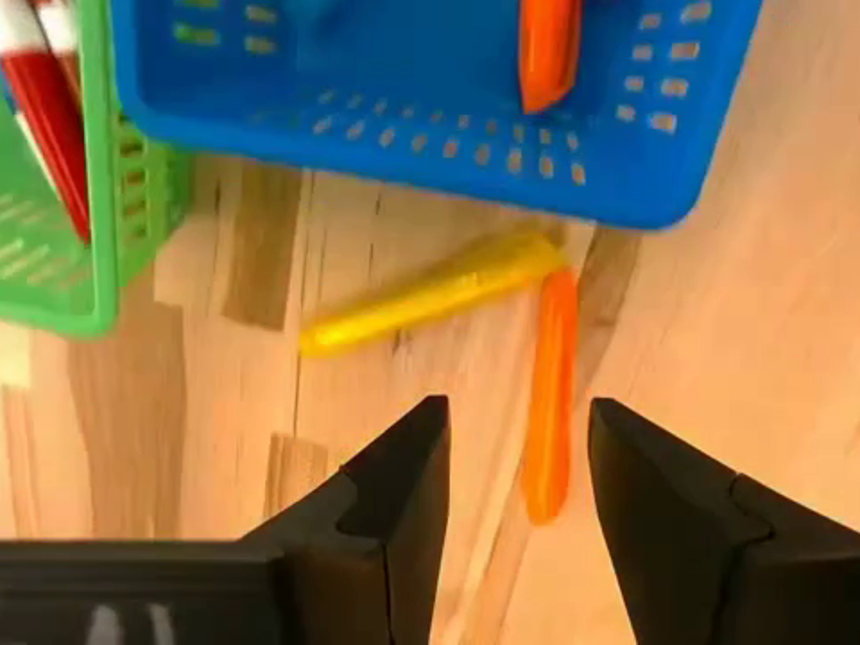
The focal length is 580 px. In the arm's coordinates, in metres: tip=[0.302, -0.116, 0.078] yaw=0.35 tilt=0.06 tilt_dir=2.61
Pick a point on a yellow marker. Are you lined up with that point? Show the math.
Yellow marker: pixel (432, 300)
Where the gripper would land: (518, 316)
Gap right in the image ≈ -0.026 m
Gap up in the image ≈ 0.006 m
Image right, in the arm's axes = (cos(yaw), sin(yaw)) = (cos(0.35), sin(0.35)) = (0.939, 0.343)
Image up, in the arm's axes = (-sin(yaw), cos(yaw)) = (-0.343, 0.939)
Move = gap right × image right + gap up × image up = -0.026 × (0.939, 0.343) + 0.006 × (-0.343, 0.939) = (-0.026, -0.003) m
New position = tip + move = (0.302, -0.116) + (-0.026, -0.003) = (0.276, -0.119) m
Length of the move = √((-0.026)² + (-0.003)²) = 0.026 m
Lined up (within 0.02 m)? 0.026 ≥ 0.02, so no
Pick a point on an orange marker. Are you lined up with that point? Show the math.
Orange marker: pixel (550, 387)
Where the gripper would land: (518, 316)
Gap right in the image ≈ 0.011 m
Gap up in the image ≈ -0.023 m
Image right, in the arm's axes = (cos(yaw), sin(yaw)) = (cos(0.35), sin(0.35)) = (0.939, 0.343)
Image up, in the arm's axes = (-sin(yaw), cos(yaw)) = (-0.343, 0.939)
Move = gap right × image right + gap up × image up = 0.011 × (0.939, 0.343) + (-0.023) × (-0.343, 0.939) = (0.018, -0.018) m
New position = tip + move = (0.302, -0.116) + (0.018, -0.018) = (0.320, -0.134) m
Length of the move = √(0.018² + (-0.018)²) = 0.025 m
Lined up (within 0.02 m)? 0.025 ≥ 0.02, so no
